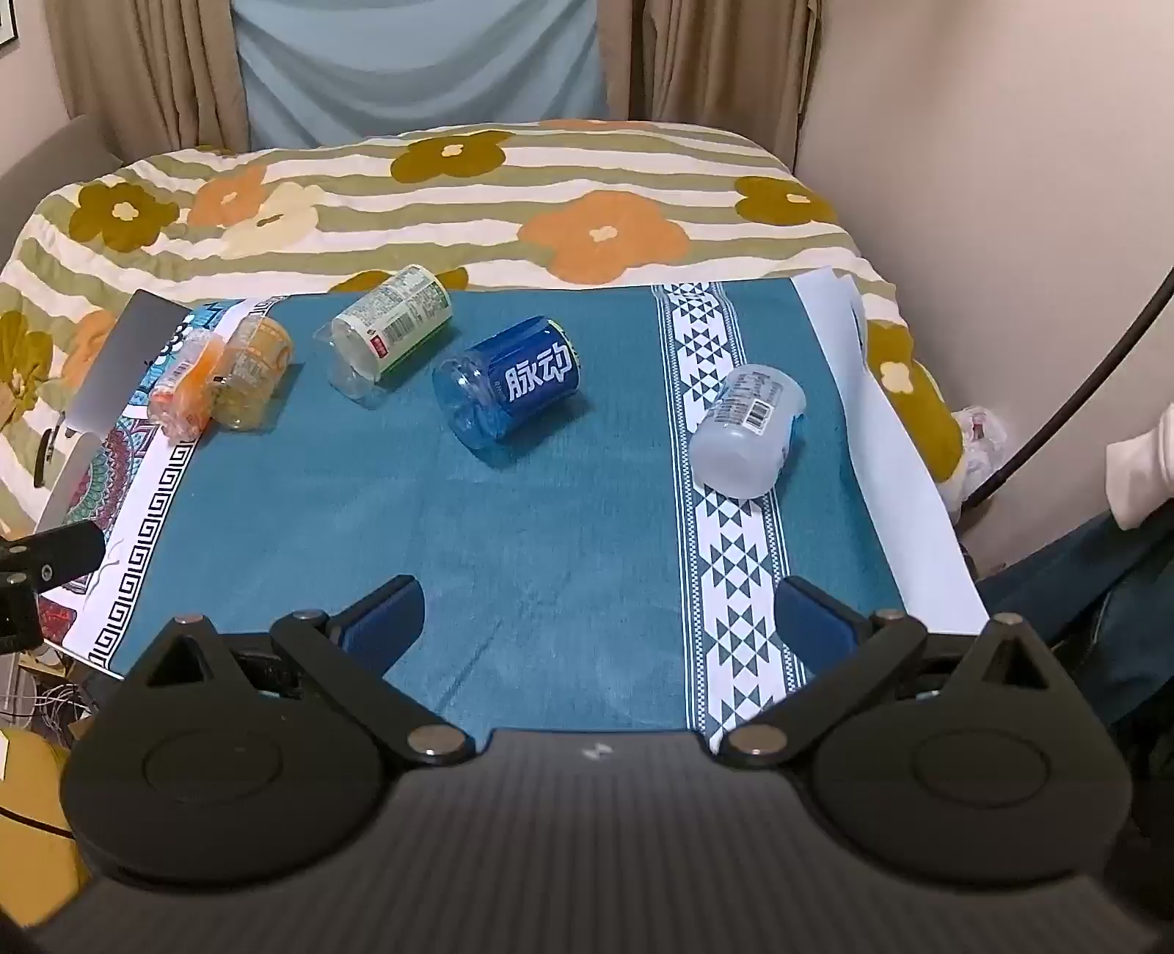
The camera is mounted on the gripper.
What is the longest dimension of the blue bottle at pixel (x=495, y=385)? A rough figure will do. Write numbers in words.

ten centimetres

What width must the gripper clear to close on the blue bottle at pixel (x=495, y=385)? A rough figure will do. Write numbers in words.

six centimetres

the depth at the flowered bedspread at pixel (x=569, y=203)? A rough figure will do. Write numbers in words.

ninety-three centimetres

